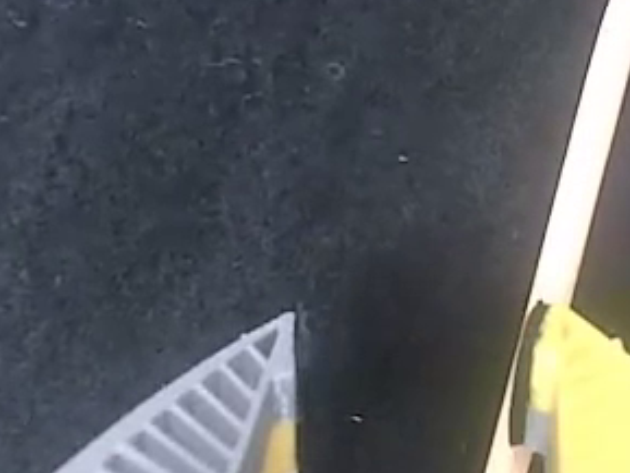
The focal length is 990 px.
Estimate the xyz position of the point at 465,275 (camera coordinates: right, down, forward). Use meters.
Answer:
(0.022, 0.006, 0.141)

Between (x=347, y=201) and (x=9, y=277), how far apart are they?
48 millimetres

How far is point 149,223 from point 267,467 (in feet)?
0.137

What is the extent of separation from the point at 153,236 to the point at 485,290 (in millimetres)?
48

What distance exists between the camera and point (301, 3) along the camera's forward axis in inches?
5.49

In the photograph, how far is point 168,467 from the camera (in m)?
0.105

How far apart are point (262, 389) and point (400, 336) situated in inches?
1.23

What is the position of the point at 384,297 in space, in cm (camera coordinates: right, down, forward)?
(1.0, 0.9, 14.2)

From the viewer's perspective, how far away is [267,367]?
120 millimetres

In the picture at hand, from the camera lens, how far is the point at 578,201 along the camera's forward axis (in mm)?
139

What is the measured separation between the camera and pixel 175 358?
0.143 metres

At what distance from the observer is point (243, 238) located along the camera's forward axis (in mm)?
142

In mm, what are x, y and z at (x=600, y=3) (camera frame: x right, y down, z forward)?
(41, -34, 139)

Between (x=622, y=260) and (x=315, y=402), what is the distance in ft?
0.161

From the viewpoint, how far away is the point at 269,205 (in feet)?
0.463

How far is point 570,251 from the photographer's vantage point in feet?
0.458

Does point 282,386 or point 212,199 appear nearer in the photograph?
point 282,386

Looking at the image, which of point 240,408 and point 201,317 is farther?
point 201,317

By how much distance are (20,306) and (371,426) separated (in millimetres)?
52

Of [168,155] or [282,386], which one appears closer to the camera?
[282,386]

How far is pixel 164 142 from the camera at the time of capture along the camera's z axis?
0.141 meters
